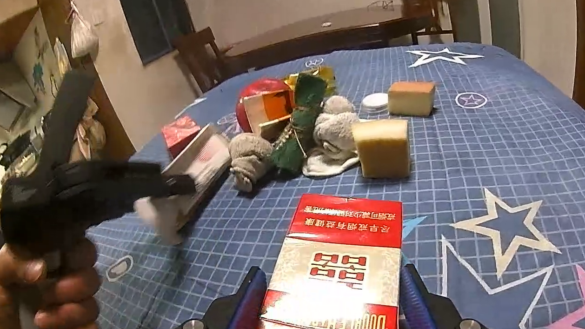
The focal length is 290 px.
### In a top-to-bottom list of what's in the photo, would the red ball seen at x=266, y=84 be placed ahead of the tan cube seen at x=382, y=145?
yes

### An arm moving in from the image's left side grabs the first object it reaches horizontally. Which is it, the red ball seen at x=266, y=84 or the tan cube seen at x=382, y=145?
the red ball

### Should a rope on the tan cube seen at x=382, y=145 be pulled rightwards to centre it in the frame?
no

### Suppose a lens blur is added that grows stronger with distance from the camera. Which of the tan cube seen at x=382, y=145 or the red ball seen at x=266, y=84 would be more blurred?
the red ball

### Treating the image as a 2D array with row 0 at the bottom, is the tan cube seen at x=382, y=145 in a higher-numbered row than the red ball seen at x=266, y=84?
no

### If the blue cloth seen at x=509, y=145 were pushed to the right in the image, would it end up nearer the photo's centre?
no

